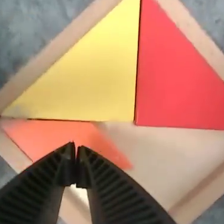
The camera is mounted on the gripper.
> Tell me if the red triangle at (174, 79) is beyond 200 millimeters from the camera.
No
> What's the depth of the yellow triangle at (90, 81) in this frame? Report lengths in mm.
Around 139 millimeters
> Give the 3D distance separating the red triangle at (174, 79) and the yellow triangle at (90, 81). Report lengths in mm.
Around 43 millimeters
> In terms of distance to the camera, which is greater: the square wooden tray at (193, 31) or the point at (101, 212)?
The square wooden tray at (193, 31)
> Estimate the camera's range to the point at (79, 92). Report lengths in mm.
Around 139 millimeters
> Depth to the point at (95, 86), please. Report lengths in mm.
Around 140 millimeters
> Depth estimate for the point at (149, 161), please. Report lengths in mm.
Around 154 millimeters
